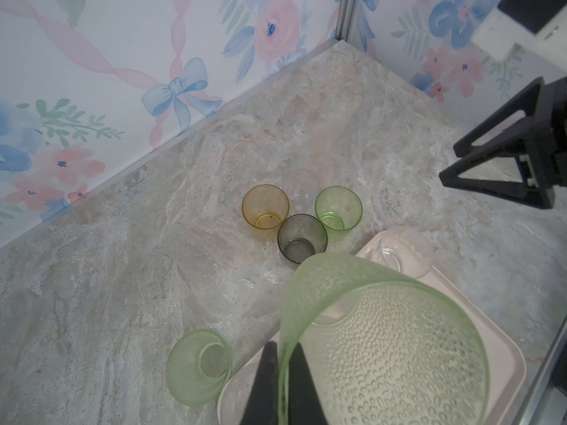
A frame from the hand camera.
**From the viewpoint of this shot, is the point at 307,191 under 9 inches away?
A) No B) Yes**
A

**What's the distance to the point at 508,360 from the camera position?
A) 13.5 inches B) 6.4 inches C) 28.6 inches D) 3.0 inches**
A

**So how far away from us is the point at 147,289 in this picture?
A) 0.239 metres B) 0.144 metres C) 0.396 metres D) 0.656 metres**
C

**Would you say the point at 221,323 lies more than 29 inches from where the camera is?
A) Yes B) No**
B

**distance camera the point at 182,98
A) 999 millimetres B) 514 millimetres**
B

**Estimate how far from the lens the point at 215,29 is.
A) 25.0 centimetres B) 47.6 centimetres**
B

